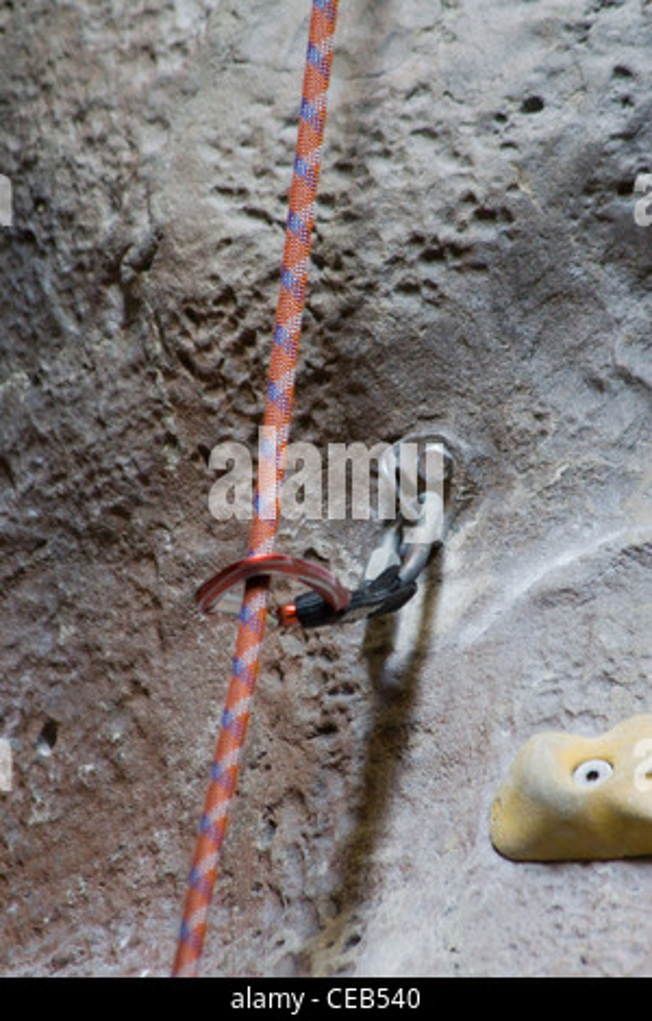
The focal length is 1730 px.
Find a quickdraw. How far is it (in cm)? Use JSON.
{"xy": [379, 572], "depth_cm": 70.7}
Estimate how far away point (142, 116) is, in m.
0.751
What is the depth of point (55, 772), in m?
0.723
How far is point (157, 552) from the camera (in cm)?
72.6
